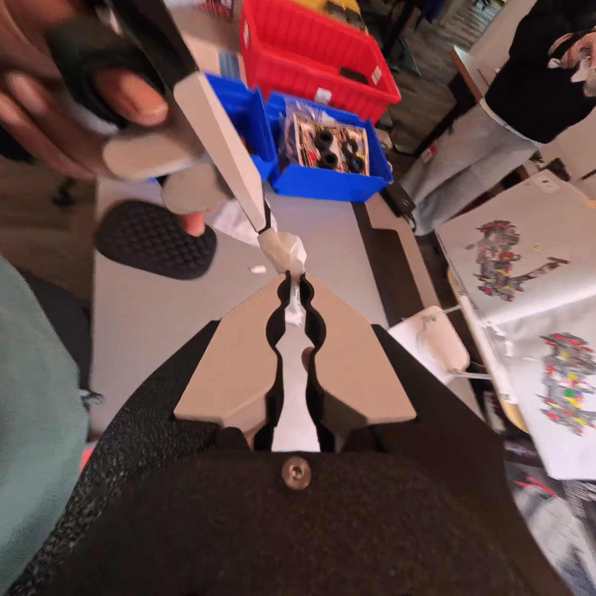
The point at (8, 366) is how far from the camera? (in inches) 8.8 in.
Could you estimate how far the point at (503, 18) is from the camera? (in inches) 130.9 in.
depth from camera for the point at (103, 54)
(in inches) 3.9 in.
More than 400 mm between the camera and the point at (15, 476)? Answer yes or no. No.
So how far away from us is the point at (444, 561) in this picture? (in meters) 0.039 m.
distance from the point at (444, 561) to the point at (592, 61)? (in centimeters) 134.3 cm.
